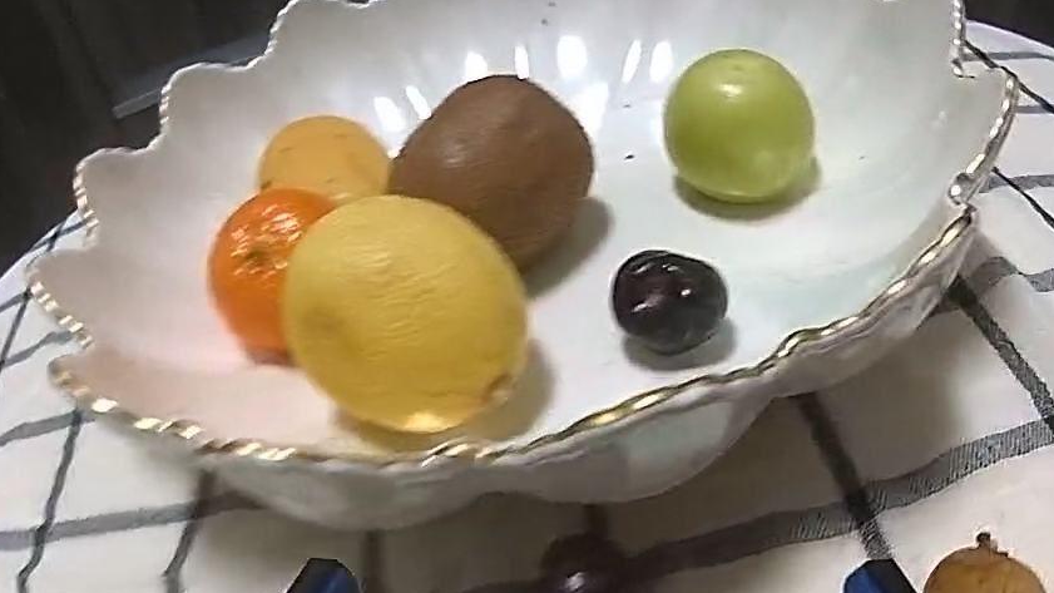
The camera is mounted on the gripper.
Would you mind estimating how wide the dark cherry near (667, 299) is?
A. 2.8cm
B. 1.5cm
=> A
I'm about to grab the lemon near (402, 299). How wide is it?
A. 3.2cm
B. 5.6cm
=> B
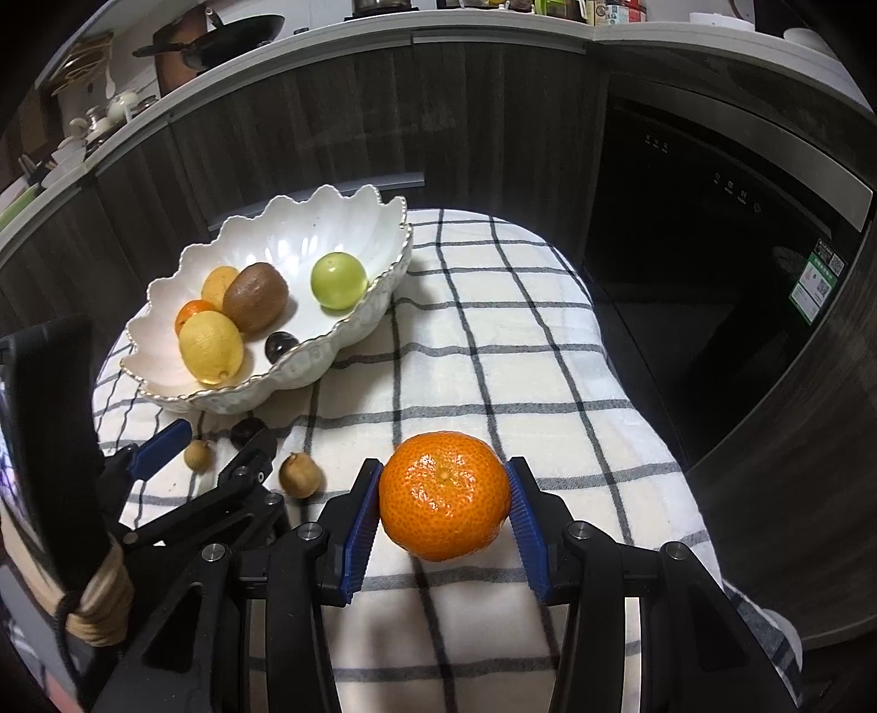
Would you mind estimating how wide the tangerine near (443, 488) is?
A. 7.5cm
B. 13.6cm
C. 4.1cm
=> C
